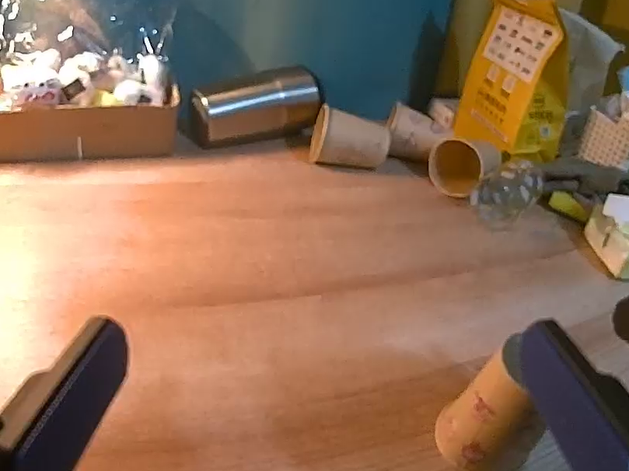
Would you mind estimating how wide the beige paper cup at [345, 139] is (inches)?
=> Probably around 2 inches.
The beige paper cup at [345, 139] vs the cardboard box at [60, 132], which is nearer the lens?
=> the cardboard box
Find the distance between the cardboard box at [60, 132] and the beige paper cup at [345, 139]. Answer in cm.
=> Close to 32 centimeters.
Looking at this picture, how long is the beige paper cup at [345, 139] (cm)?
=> Somewhere around 9 centimeters.
